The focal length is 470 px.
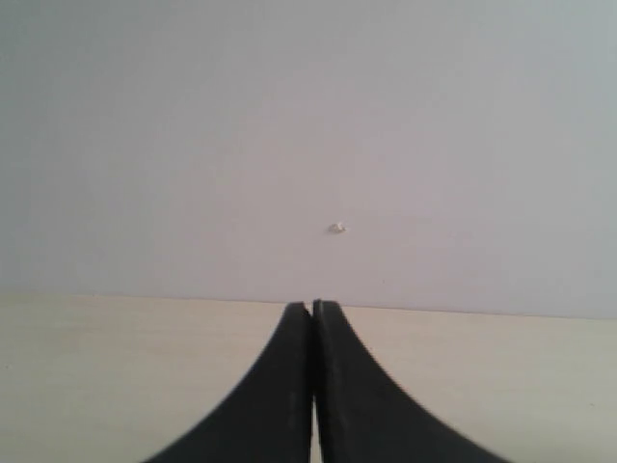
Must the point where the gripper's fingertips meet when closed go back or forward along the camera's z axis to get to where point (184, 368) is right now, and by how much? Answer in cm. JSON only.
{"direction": "forward", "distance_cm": 41.6}

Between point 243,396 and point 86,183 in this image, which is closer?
point 243,396

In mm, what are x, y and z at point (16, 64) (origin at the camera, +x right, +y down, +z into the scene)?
(-342, -172, 566)

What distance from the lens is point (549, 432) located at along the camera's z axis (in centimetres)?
49.7

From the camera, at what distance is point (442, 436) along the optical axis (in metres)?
0.06

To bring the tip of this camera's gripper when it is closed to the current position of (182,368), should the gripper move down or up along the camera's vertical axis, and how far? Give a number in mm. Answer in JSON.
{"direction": "down", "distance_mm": 146}

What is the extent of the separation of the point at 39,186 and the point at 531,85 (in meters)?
0.66

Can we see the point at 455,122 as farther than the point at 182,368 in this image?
Yes

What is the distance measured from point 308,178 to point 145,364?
305mm

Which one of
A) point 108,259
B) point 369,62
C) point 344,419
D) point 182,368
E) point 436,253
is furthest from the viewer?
point 436,253

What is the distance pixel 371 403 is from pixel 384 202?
60.9cm

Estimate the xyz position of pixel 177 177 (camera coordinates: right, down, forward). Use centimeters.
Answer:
(-17.1, -4.4, 63.0)

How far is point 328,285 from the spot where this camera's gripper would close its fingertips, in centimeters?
59.8

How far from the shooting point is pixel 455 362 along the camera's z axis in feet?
2.01

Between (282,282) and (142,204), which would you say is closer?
(142,204)

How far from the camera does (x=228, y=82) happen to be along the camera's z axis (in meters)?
0.59

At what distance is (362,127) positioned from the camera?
0.63m

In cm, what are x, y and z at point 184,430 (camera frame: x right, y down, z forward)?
(-11.3, 20.5, 44.5)

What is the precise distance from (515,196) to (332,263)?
28.2 centimetres

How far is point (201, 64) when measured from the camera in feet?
1.92

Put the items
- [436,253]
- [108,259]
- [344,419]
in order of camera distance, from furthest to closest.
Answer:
[436,253] → [108,259] → [344,419]

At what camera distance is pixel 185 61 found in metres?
0.58

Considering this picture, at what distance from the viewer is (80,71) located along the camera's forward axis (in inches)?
22.64

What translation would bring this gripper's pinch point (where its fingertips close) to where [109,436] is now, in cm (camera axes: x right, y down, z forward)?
(-17.8, 17.0, 30.9)

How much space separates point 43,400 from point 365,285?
0.43 metres

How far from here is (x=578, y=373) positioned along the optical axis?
620 mm

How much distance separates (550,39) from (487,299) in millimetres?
384
